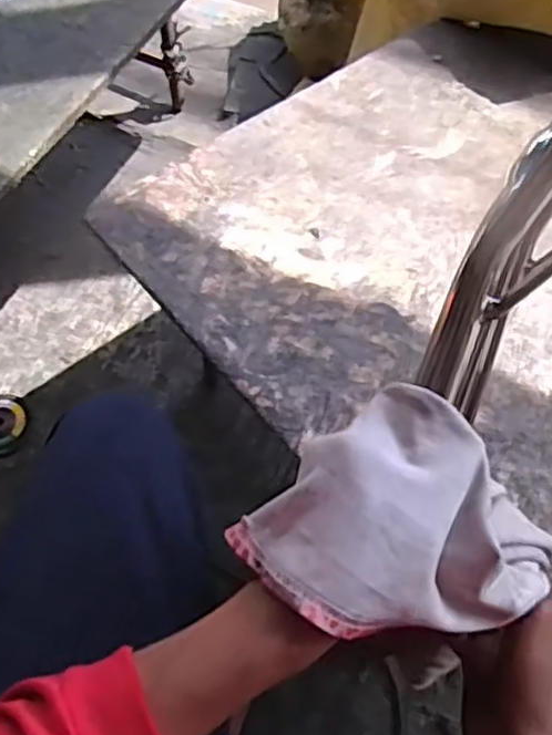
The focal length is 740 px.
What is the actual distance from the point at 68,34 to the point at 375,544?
0.823 metres

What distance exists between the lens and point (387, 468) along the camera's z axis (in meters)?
0.359

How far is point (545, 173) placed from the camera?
0.354m

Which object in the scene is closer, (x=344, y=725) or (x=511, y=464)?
(x=511, y=464)

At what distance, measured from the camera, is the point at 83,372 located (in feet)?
3.770

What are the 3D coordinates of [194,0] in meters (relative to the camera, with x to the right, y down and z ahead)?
(-0.180, -0.811, 1.552)

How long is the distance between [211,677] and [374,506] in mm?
105

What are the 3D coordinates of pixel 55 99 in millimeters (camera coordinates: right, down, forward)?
(-268, -327, 867)

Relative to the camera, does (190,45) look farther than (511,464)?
Yes

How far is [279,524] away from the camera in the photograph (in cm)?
37.7

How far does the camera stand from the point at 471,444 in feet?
1.240

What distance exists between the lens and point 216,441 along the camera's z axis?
1154 millimetres

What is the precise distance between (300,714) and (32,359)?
63.1 centimetres

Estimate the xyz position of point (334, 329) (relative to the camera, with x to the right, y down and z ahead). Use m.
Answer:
(0.056, -0.038, 0.709)

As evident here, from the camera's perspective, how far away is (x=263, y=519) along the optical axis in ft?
1.265

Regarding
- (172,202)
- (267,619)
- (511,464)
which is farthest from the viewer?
(172,202)

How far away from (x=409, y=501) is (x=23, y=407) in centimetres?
87.1

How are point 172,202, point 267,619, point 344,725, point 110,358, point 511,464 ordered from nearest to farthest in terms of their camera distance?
1. point 267,619
2. point 511,464
3. point 172,202
4. point 344,725
5. point 110,358

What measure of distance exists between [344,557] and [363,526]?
16mm

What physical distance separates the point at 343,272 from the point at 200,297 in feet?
0.481

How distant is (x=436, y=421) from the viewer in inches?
14.45

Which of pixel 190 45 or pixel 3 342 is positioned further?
pixel 190 45

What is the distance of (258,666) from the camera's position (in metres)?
0.346
